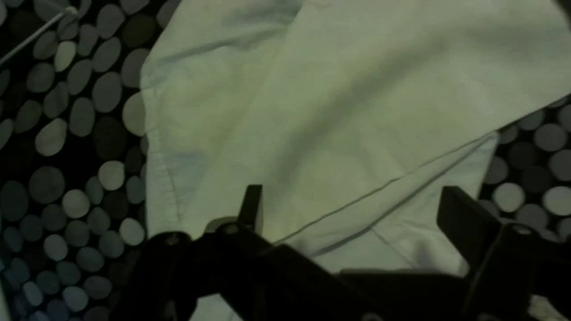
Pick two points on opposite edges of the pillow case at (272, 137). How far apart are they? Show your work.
Physical size ≈ 30.9 cm
Edges: (147, 137), (497, 137)
Size in the image = 497 - 147 = 350 px
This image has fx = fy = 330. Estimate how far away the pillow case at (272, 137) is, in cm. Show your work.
Depth = focal length * physical size / size in the image = 330 * 30.9 / 350 = 29.1 cm
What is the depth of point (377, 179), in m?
0.280
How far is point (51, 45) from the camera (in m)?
0.423
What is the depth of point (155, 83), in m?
0.323
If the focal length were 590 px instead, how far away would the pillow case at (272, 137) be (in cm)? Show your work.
Depth = focal length * physical size / size in the image = 590 * 30.9 / 350 = 52.1 cm
